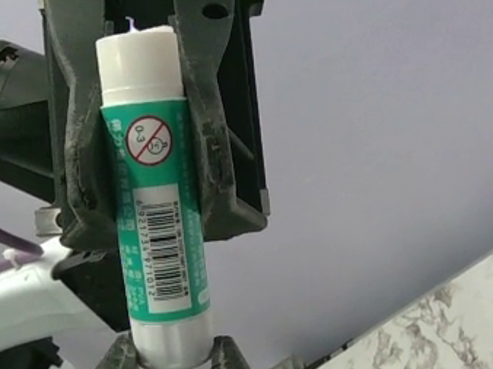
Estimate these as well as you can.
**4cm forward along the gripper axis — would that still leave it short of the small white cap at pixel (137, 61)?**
No

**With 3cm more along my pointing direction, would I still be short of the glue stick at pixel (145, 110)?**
No

